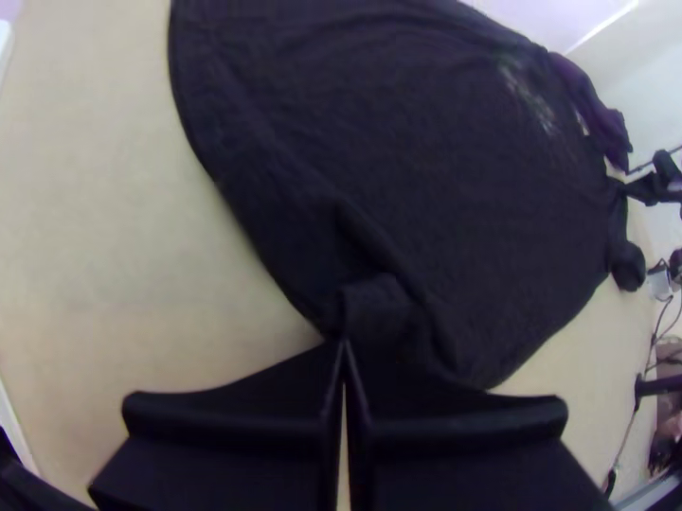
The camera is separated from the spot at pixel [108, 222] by 111 millimeters.
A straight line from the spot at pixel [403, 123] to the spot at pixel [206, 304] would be 167 millimeters long.
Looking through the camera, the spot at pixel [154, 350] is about 107 millimeters away.
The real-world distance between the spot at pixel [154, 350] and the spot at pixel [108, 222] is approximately 57 millimeters.
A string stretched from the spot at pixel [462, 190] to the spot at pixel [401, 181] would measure 54 millimeters.
